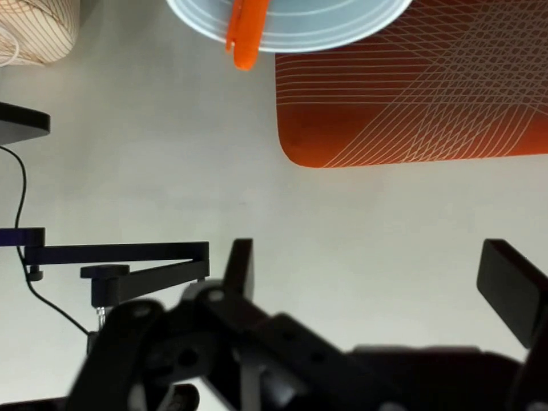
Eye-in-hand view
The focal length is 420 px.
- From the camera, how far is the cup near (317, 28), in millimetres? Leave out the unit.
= 190
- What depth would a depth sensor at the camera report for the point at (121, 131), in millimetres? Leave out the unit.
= 1143
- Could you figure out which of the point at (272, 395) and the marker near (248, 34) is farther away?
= marker near (248, 34)
